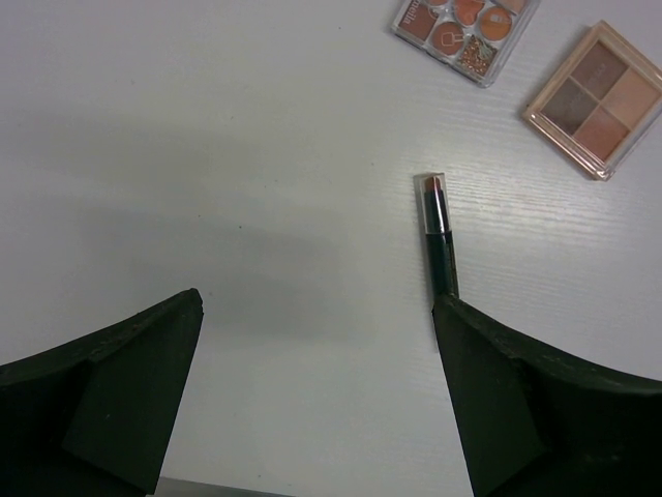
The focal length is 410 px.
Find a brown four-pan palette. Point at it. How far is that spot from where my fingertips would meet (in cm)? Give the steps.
Where the fingertips would meet: pixel (316, 299), depth ≈ 14.9 cm
Brown four-pan palette: pixel (601, 103), depth ≈ 24.6 cm
Ahead = object depth - fingertip depth = 24.6 - 14.9 = 9.7 cm
Right of the fingertips ≈ 17.0 cm
Down from the fingertips ≈ -10.8 cm
Total distance = √(ahead² + right² + down²) = √(9.7² + 17.0² + (-10.8)²) = 22.4 cm
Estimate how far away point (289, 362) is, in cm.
27.9
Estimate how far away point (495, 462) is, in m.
0.092
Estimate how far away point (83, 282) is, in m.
0.273
